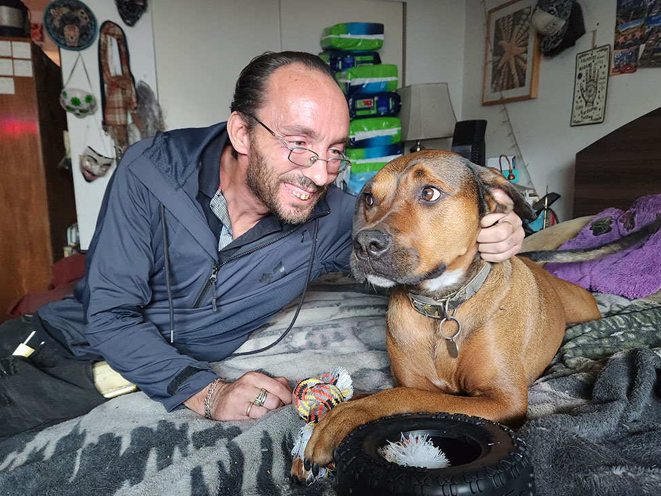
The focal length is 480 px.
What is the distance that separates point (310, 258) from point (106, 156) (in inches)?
157

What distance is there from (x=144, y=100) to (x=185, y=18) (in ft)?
3.36

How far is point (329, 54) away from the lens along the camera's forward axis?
18.4 ft

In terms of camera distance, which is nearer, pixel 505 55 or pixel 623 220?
pixel 623 220

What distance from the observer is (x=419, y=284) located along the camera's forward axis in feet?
5.08

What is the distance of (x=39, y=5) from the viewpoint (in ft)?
21.2

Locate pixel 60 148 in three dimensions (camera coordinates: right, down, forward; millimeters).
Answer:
(-2833, -1044, 5021)

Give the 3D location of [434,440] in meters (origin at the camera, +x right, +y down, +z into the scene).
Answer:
(0.23, 0.43, 1.07)

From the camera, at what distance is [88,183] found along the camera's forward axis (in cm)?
523

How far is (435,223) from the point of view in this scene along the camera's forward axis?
4.85 feet

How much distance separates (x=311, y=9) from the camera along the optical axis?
228 inches

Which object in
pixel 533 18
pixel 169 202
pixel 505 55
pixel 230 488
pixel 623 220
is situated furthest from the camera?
pixel 505 55

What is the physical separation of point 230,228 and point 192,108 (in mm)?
3993

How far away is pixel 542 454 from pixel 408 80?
5808mm

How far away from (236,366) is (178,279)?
1.46ft

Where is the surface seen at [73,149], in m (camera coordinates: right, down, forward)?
(-2.73, -1.04, 5.08)

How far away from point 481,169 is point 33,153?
167 inches

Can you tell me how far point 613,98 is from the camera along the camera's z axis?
3850mm

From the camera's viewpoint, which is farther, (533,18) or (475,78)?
(475,78)

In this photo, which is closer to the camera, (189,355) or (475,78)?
(189,355)

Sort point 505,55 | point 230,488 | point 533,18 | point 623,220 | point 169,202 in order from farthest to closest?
point 505,55 > point 533,18 > point 623,220 > point 169,202 > point 230,488

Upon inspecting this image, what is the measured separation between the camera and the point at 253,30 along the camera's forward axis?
5.58 metres

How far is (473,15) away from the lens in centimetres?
591
